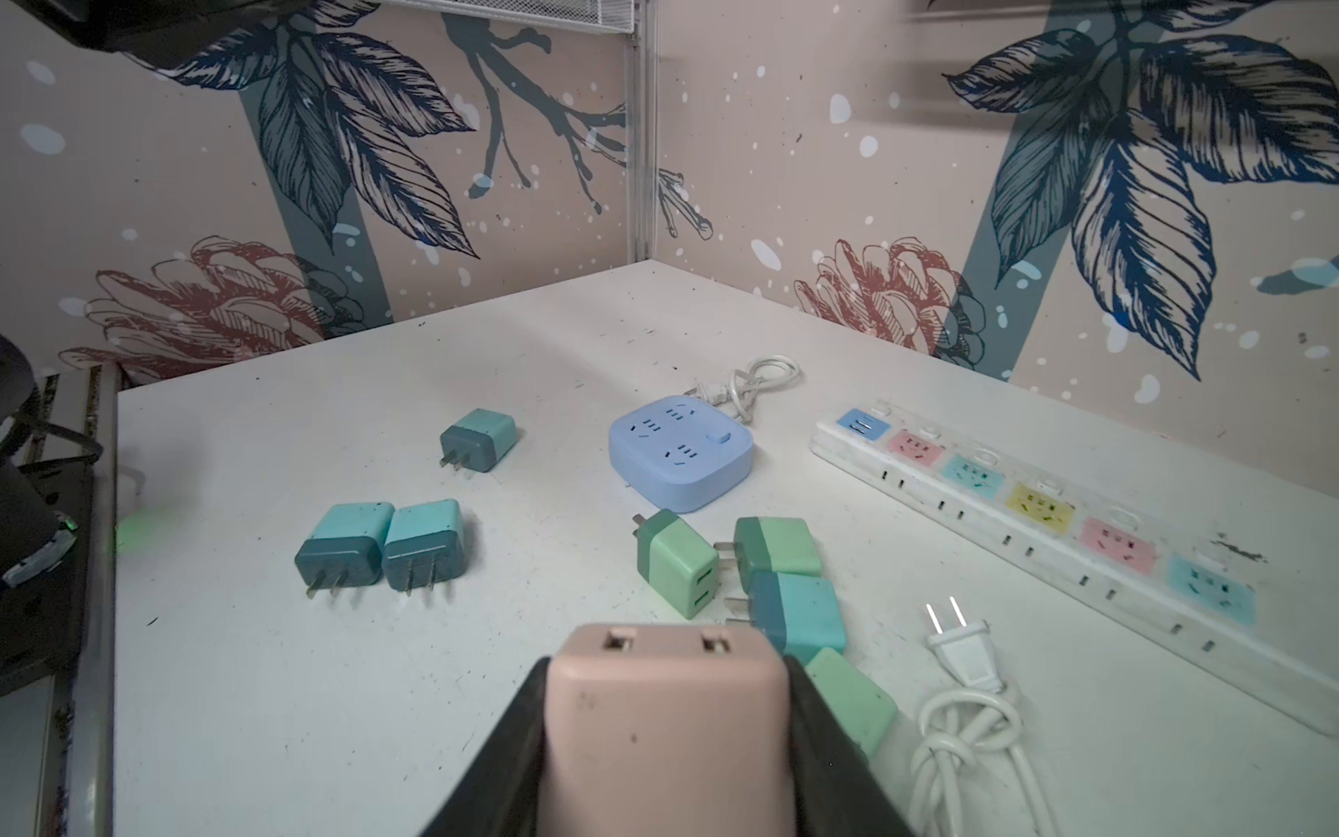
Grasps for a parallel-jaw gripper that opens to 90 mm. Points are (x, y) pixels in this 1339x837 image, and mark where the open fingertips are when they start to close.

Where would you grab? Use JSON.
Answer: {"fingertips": [[446, 483], [519, 422]]}

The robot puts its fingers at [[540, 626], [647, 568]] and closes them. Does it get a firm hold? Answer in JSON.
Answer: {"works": false, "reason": "finger_hits_object"}

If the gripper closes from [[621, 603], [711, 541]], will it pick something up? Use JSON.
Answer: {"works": true}

